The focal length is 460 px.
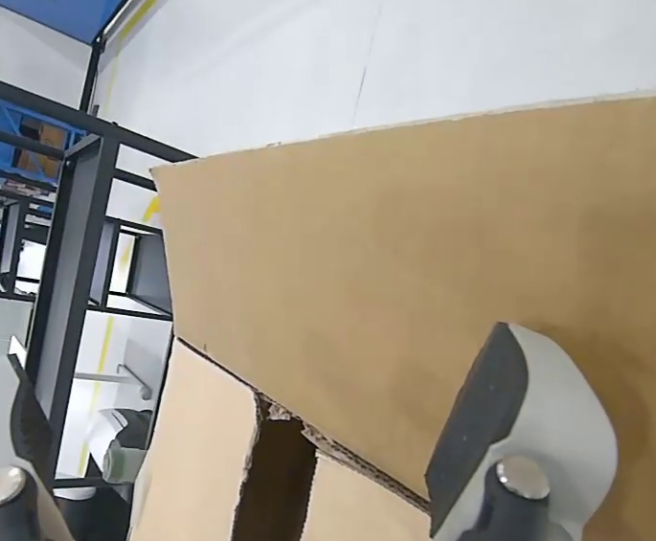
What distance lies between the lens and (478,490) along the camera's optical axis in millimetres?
75

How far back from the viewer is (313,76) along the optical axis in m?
1.650

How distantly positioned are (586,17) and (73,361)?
1.165m

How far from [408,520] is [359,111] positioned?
140.2 cm

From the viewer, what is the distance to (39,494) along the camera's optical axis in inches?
2.82

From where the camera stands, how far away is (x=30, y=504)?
0.068 metres

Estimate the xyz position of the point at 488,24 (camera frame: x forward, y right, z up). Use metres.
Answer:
(1.165, 0.380, 0.576)

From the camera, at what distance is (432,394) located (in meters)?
0.137

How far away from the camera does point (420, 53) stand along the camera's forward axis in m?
1.313

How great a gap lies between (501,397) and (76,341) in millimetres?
750

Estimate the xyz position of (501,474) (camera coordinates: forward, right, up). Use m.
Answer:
(0.073, 0.027, -0.032)

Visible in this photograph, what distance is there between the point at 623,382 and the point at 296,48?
1877 millimetres

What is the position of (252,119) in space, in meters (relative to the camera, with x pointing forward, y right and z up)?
(1.887, -0.304, 0.592)

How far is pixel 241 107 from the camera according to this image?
196.5 cm

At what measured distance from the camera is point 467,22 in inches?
47.98

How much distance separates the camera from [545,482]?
7.3 cm
